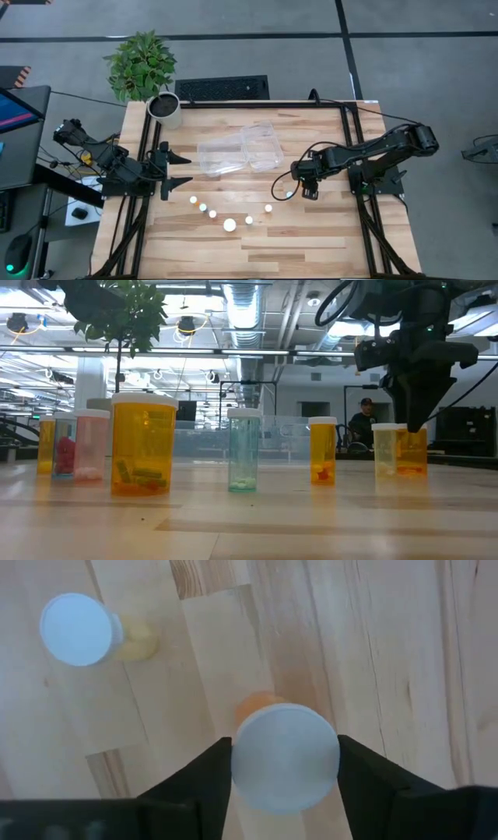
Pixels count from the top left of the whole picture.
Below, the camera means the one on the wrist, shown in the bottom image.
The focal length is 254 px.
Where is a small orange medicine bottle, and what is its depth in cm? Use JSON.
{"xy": [284, 757], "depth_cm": 10.0}
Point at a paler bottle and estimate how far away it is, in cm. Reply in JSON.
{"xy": [76, 629], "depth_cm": 9.1}
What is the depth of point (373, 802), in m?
0.067
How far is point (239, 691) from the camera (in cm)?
16.1
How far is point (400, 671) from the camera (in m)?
0.161
